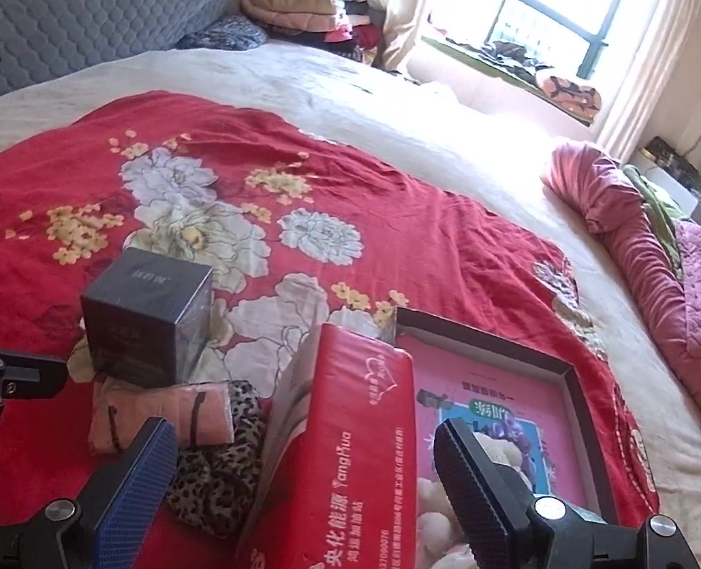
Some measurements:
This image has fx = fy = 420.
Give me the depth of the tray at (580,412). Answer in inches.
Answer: Depth: 15.1 in.
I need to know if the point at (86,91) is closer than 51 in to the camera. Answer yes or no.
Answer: Yes.
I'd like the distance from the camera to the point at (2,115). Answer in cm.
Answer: I'd say 48.8 cm.
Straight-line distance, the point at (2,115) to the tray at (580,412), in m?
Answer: Best guess: 0.936 m.
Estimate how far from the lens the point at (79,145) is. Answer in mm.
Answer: That's 473 mm.
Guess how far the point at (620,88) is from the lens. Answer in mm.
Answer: Its depth is about 2320 mm.
